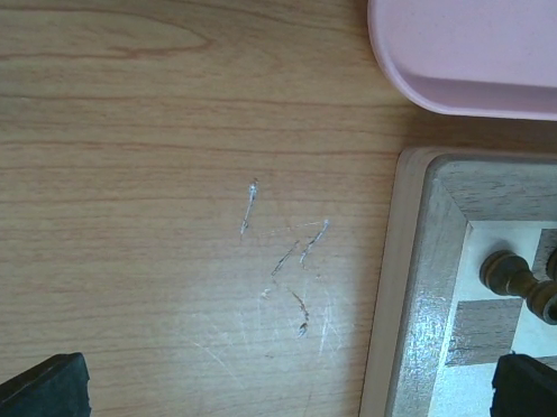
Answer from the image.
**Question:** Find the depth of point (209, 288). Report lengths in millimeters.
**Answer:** Around 171 millimeters.

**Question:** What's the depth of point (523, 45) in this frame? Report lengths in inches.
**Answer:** Around 6.6 inches.

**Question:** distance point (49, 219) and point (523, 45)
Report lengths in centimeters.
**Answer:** Around 18.5 centimeters.

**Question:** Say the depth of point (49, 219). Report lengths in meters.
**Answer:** Around 0.151 meters.

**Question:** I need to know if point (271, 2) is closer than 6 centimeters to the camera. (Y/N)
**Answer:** N.

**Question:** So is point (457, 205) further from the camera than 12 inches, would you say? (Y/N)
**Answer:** N.

